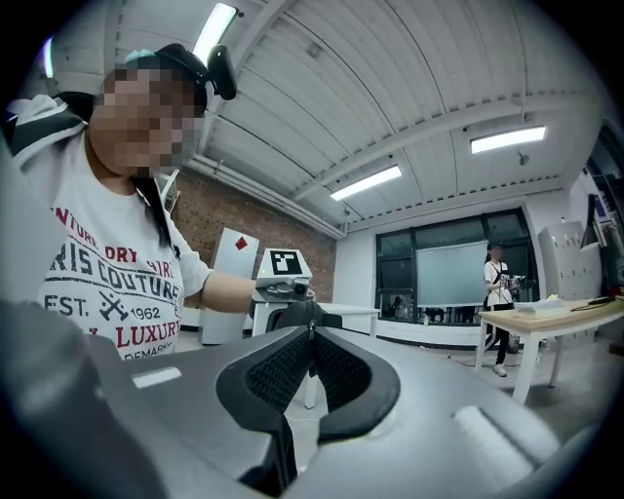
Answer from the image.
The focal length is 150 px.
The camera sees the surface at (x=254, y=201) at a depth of 2.73 m.
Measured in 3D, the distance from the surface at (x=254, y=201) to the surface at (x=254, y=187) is 0.35 m.
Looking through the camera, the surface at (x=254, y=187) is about 2.43 m away.
